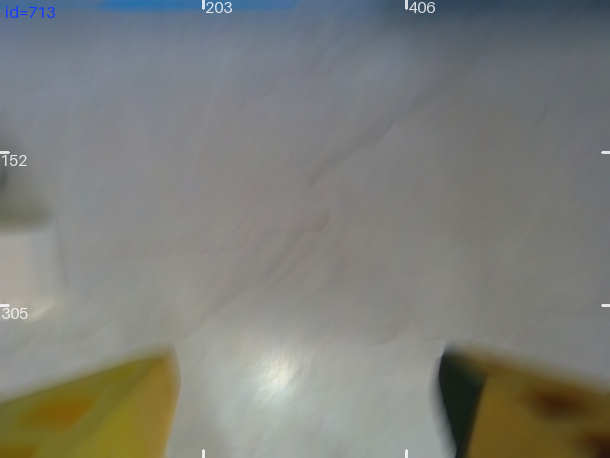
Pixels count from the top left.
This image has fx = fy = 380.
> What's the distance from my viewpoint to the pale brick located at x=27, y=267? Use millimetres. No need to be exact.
173
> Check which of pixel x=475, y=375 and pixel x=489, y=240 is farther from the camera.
pixel x=489, y=240
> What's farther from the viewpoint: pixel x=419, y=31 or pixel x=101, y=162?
pixel x=101, y=162
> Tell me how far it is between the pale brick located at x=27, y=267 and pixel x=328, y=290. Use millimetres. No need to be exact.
140
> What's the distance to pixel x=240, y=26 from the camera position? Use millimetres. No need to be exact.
148
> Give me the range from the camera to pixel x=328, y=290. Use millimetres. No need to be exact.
158
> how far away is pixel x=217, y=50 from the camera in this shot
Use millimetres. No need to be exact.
152
